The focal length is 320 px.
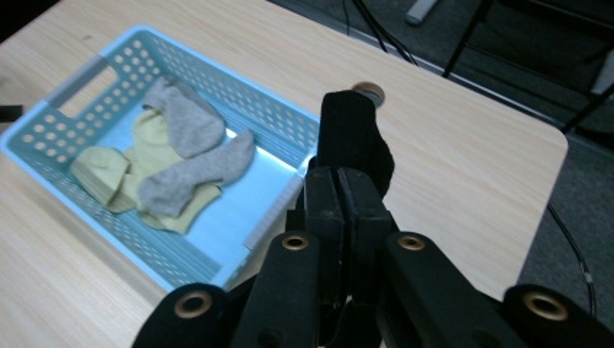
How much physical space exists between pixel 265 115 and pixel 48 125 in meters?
0.25

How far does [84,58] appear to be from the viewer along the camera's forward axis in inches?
19.19

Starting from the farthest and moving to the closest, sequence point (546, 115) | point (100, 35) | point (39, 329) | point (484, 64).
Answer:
1. point (484, 64)
2. point (546, 115)
3. point (100, 35)
4. point (39, 329)

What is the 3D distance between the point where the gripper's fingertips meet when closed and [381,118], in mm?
329

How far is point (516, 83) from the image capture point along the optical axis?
1.21 metres

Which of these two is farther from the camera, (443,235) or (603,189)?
(603,189)

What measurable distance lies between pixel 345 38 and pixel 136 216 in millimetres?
382

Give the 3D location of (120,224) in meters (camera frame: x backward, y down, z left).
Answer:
(-0.342, 0.055, 0.203)

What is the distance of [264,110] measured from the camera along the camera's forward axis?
0.37 metres

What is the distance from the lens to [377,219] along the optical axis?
0.08 meters

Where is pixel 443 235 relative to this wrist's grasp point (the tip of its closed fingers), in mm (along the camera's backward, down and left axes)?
(-239, 63, -145)

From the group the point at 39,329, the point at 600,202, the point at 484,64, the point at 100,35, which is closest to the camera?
the point at 39,329

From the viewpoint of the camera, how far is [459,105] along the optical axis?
0.42 m

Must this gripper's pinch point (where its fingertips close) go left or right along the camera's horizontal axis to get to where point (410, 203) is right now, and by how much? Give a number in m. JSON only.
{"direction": "right", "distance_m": 0.113}

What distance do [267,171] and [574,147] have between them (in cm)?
118.5

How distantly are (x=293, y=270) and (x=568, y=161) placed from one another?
1.33 metres

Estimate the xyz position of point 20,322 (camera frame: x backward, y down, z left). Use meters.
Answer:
(-0.335, 0.159, 0.305)

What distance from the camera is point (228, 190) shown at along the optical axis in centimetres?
38.2

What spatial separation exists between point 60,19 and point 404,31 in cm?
119.7

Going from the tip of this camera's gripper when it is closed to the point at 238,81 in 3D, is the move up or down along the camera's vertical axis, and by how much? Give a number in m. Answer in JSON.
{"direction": "up", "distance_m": 0.110}

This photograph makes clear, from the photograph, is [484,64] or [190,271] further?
[484,64]

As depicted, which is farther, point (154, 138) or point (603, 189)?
point (603, 189)

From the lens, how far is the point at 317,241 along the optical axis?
0.235 feet

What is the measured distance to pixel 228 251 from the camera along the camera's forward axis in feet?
1.16

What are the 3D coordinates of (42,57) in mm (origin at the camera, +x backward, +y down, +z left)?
(-496, -185, 419)

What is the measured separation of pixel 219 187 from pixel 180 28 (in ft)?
0.97

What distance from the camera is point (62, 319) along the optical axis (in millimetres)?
334
